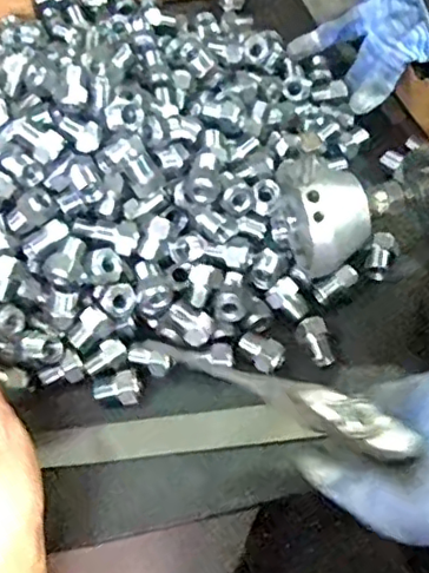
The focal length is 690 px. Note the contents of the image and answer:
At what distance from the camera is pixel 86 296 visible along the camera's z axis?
1.515 feet

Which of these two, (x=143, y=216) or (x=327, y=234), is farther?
(x=143, y=216)

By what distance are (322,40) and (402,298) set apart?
0.737ft

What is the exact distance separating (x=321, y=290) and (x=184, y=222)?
0.341 feet

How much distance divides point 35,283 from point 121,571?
0.629 meters

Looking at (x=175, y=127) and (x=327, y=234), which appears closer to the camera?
(x=327, y=234)

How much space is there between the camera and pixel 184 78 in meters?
0.513

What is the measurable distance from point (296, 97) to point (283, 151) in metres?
0.076

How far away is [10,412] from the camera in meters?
0.382

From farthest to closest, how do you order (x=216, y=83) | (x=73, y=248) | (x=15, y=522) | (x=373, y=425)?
(x=216, y=83) → (x=73, y=248) → (x=15, y=522) → (x=373, y=425)

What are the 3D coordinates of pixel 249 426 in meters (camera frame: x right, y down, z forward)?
(0.022, 0.088, 0.436)

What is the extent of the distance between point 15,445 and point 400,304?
263mm

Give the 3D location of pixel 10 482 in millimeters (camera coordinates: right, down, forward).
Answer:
(-108, 104, 362)

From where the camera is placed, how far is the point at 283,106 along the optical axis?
53.8cm

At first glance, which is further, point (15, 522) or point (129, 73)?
point (129, 73)

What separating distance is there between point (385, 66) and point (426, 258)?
0.158 m

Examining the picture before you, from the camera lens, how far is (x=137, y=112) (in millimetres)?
454

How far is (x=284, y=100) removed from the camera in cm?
55.5

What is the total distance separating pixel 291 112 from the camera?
54.1 cm

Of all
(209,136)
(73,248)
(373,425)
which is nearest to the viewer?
(373,425)

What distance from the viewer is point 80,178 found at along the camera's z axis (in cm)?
45.0

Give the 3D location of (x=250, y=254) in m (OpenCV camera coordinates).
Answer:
(0.024, -0.022, 0.457)

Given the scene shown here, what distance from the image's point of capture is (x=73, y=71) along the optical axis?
45.8 cm
